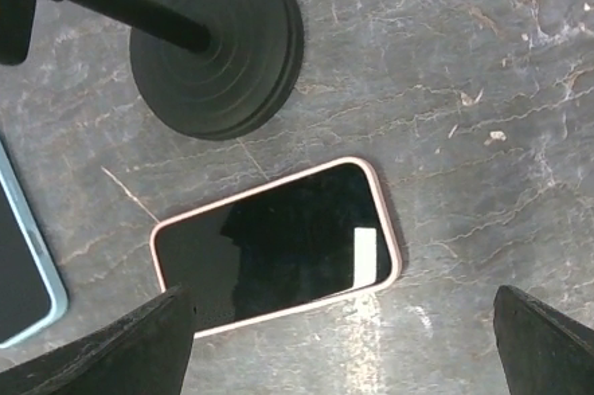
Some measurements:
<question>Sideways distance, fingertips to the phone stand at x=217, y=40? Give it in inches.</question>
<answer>left 2.9 in</answer>
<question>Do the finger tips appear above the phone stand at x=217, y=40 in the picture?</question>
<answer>no</answer>
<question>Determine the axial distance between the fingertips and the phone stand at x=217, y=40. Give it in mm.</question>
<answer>196 mm</answer>
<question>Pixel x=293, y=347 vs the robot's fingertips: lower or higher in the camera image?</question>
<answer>lower</answer>
